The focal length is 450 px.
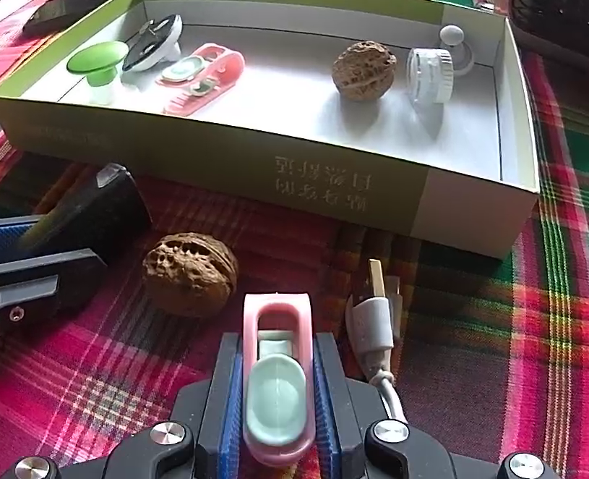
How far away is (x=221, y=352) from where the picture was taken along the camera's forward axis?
0.355ft

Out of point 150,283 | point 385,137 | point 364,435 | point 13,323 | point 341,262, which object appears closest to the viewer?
point 364,435

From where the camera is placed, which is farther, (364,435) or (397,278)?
(397,278)

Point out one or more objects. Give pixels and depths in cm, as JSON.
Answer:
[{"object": "pale green inset", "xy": [277, 387], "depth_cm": 10.1}]

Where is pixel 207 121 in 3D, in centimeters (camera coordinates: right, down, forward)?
(-2.9, -4.0, 14.4)

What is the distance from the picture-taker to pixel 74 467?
70mm

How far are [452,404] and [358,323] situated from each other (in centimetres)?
3.9

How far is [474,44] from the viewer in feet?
0.738

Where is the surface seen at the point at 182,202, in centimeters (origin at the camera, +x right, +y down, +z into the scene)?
(-4.4, -1.5, 17.2)

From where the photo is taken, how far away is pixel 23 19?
0.333m

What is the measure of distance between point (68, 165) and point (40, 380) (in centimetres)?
10.7

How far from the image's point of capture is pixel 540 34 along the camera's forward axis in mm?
237

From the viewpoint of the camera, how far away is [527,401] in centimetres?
11.9

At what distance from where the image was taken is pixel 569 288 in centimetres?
14.3

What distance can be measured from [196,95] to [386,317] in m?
0.149

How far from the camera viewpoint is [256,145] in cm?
14.5

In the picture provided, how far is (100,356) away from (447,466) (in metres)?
0.110

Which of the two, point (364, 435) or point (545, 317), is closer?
point (364, 435)
